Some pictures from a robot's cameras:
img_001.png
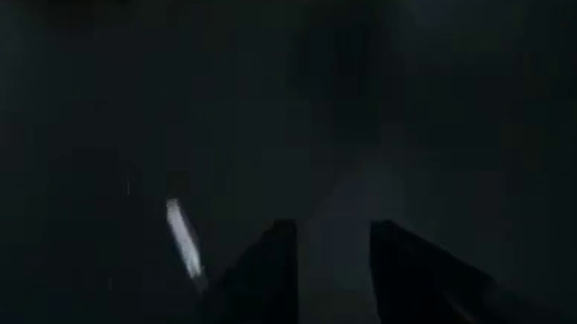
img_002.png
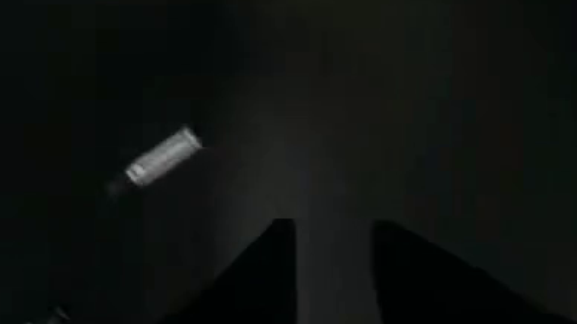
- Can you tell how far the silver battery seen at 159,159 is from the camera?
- Around 20.5 cm.
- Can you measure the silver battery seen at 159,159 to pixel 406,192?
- 11.5 cm or so.
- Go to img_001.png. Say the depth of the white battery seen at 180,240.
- About 22.9 cm from the camera.
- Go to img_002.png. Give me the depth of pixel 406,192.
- 22.9 cm from the camera.
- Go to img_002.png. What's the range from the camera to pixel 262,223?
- Somewhere near 22.2 cm.
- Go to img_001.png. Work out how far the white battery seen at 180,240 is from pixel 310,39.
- Best guess: 13.0 cm.
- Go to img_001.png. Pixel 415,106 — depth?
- 26.1 cm, roughly.
